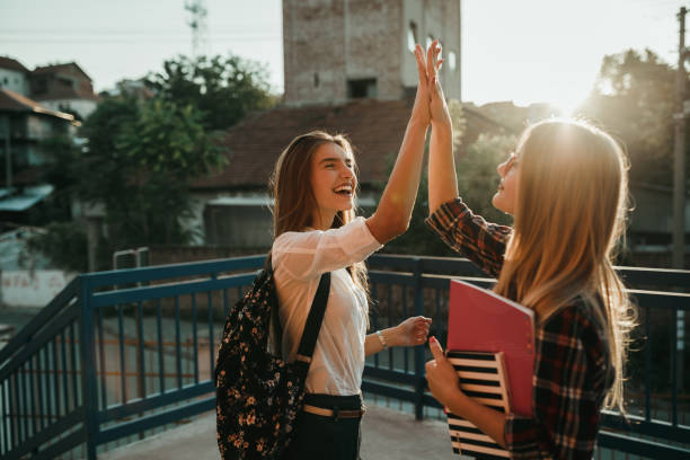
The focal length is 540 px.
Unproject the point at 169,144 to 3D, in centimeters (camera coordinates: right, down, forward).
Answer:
(-534, -259, 1650)

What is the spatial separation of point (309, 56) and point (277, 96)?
55.9 ft

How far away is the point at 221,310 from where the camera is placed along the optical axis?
1648 cm

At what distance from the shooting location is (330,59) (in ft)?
83.4

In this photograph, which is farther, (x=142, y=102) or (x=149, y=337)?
(x=142, y=102)

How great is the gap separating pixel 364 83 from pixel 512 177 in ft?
81.2

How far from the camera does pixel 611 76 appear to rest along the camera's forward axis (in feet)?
115

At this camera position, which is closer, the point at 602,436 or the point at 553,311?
the point at 553,311

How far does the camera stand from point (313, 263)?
1.69m

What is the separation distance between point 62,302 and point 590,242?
11.7 feet

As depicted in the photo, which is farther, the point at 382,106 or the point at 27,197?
the point at 27,197

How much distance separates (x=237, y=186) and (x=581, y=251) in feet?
62.8

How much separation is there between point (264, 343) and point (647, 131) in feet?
94.3

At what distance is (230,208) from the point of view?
796 inches

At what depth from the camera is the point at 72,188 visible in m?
20.3

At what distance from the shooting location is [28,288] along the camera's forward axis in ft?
70.3

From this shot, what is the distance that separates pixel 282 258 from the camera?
1763 millimetres

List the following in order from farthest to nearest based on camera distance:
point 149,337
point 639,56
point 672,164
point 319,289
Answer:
point 639,56
point 672,164
point 149,337
point 319,289

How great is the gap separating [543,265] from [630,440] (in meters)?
2.55

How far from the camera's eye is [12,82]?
58.5m

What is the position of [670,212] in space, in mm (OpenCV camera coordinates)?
(15941, -856, 26547)

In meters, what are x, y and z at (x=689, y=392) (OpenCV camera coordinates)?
(6.82, 3.23, 10.73)

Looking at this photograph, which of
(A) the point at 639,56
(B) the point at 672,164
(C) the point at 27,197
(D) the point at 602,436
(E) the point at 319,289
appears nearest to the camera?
(E) the point at 319,289
